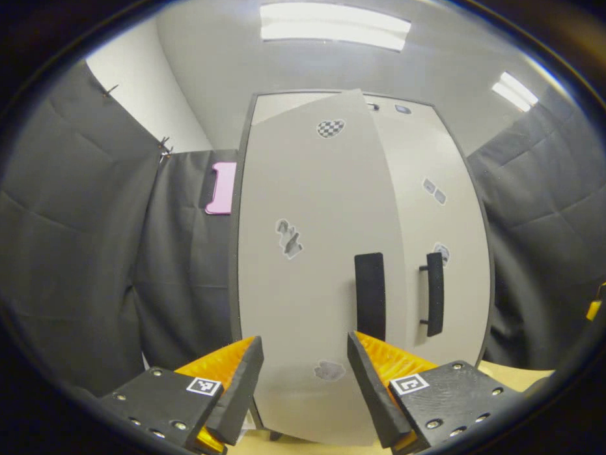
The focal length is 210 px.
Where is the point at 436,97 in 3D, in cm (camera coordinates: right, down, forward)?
(111.7, -123.7, 113.1)

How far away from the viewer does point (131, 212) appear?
0.717m

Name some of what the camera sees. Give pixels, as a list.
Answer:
- black handle [370,296]

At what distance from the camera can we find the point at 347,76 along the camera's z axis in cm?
126.5

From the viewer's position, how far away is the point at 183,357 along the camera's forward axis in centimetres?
61.3

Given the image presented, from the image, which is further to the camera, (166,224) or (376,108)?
(166,224)

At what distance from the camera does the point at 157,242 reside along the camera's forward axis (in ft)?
2.524

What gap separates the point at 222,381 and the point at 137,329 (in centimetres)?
94.7

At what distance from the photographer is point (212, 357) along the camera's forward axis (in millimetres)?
94

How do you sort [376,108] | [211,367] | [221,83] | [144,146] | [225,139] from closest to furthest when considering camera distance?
[211,367], [376,108], [144,146], [221,83], [225,139]

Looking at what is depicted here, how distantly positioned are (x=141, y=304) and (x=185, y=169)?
2.604 feet

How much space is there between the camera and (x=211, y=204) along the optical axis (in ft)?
2.828

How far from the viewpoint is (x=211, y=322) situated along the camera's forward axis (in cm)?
68.7

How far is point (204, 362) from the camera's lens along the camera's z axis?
0.086 metres

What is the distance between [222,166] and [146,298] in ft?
2.617

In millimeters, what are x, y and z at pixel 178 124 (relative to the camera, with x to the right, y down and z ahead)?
(-1354, -1284, 1720)

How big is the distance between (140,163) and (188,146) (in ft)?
4.667

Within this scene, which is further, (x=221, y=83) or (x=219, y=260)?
(x=221, y=83)
